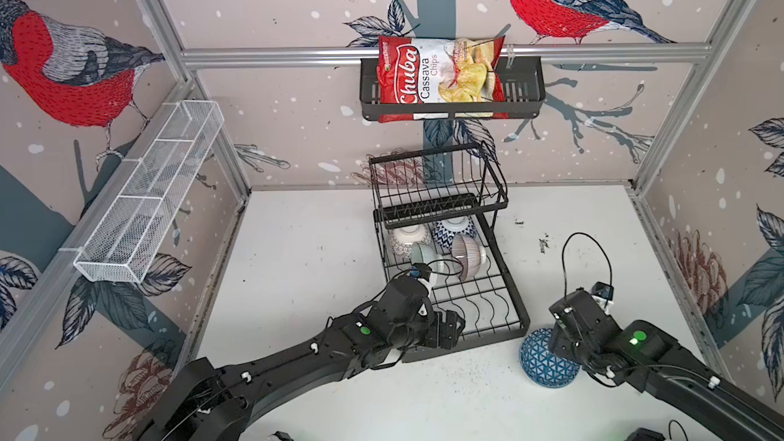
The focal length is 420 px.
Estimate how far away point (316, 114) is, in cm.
108.7
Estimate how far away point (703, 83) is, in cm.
98.3
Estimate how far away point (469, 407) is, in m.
0.84
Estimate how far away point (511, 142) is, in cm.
117.3
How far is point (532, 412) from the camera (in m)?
0.83
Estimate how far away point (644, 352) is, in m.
0.54
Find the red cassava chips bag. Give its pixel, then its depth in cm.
(411, 70), 89.0 cm
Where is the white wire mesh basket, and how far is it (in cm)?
(120, 243), 71.3 cm
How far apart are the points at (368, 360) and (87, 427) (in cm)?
44.3
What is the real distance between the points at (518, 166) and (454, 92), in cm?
40.7
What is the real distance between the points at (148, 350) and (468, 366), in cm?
66.6
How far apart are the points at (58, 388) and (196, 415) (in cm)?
34.1
